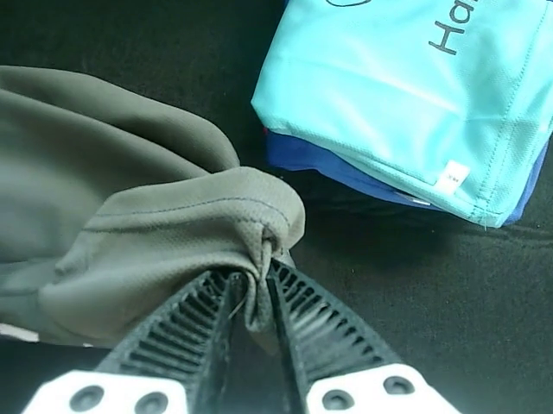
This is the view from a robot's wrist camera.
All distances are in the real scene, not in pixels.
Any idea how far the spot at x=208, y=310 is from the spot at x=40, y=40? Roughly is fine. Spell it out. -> Twenty-five centimetres
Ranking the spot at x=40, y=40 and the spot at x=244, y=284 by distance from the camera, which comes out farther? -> The spot at x=40, y=40
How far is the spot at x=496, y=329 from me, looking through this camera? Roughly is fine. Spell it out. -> Twenty-nine centimetres
